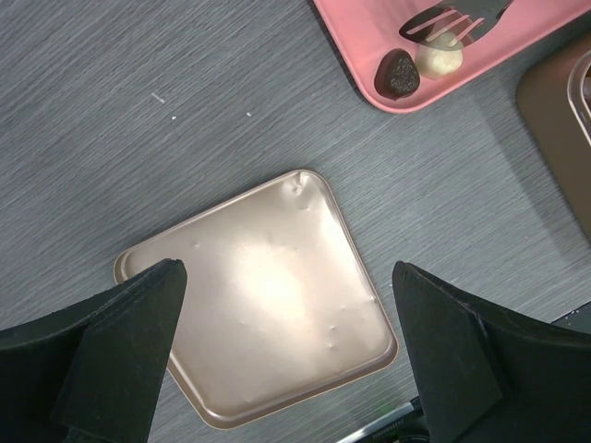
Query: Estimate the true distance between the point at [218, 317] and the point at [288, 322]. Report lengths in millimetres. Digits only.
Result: 59
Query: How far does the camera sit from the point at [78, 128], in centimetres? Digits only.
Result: 26.8
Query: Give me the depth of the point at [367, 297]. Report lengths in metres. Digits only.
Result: 0.302
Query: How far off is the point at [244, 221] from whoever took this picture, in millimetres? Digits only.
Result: 285
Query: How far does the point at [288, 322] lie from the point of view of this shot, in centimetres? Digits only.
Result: 30.7
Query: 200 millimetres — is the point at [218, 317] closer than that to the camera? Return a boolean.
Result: False
